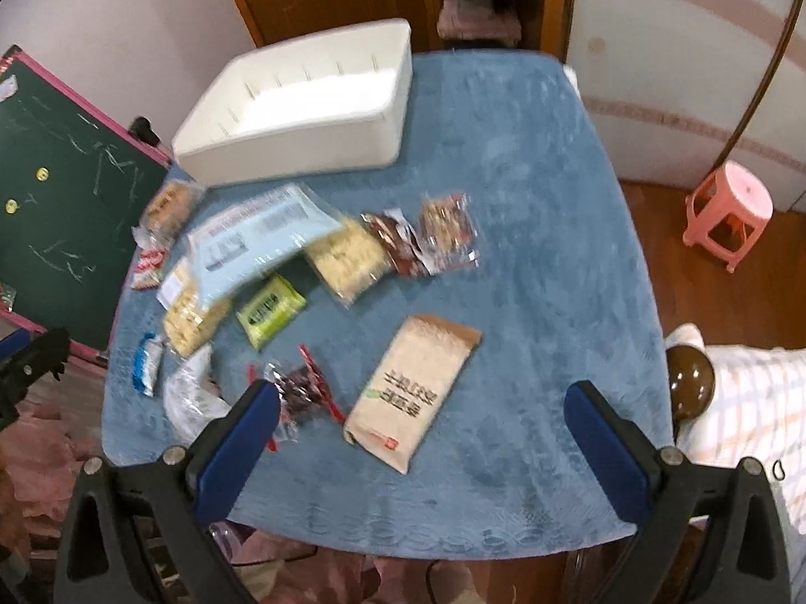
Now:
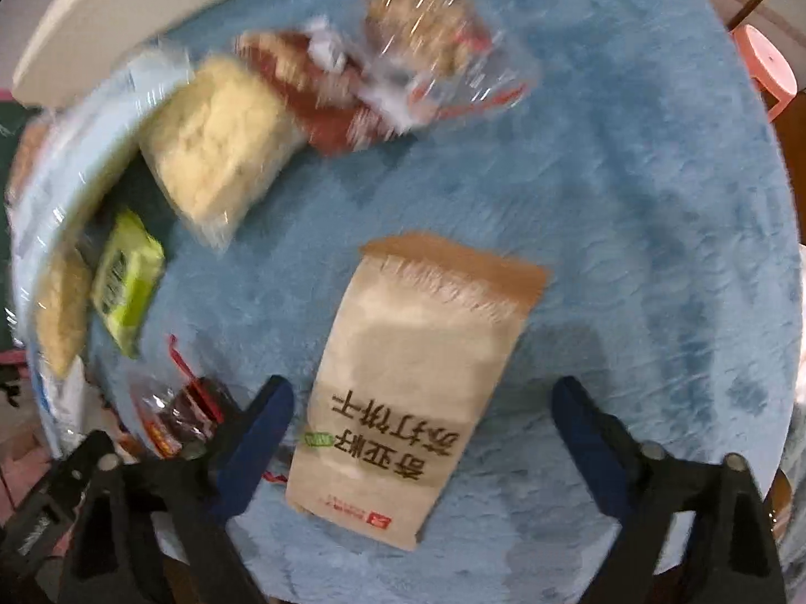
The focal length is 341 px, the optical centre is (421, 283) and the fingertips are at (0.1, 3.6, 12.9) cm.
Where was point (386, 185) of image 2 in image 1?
[420, 294]
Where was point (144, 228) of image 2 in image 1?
[292, 287]
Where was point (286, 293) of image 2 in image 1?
[368, 333]
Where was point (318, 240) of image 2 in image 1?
[387, 313]
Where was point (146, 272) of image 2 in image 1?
[289, 310]
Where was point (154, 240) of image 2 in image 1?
[299, 295]
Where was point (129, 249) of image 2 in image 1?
[282, 295]
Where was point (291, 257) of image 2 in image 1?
[373, 318]
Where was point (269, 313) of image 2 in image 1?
[357, 340]
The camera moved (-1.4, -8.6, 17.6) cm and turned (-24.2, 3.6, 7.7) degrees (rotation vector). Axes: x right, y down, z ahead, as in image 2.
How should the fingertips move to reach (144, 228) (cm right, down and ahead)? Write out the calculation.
In image 1: (292, 287)
Lens distortion: too large to triangulate
Depth by eye: about 14.2 cm
Right of the camera: about -15.5 cm
Down from the camera: about -3.1 cm
From the fingertips = (right, down, depth) - fingertips = (-15.5, -3.1, 14.2) - (0.1, 3.6, 12.9) = (-15.6, -6.7, 1.3) cm
Between the fingers? no
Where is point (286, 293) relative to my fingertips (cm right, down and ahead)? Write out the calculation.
In image 1: (368, 333)
Lens distortion: small
Without the rotation = (368, 333) rotated by (24.2, -3.6, -7.7) degrees = (341, 195)
Shift in y = 195 - 293 = -98 px
Pixels from centre = 195 - 283 = -88 px
Depth = (focal length * move down - pixels from centre * move ahead) / shift = (341 * (-8.6) - (-88) * 17.6) / (-98) = (-2932.6 - (-1548.8)) / (-98) = -1383.8 / (-98) = 14.1 cm
Right of the camera: about -5.9 cm
Down from the camera: about 0.5 cm
From the fingertips = (right, down, depth) - fingertips = (-5.9, 0.5, 14.1) - (0.1, 3.6, 12.9) = (-6.0, -3.1, 1.2) cm
Between the fingers? no
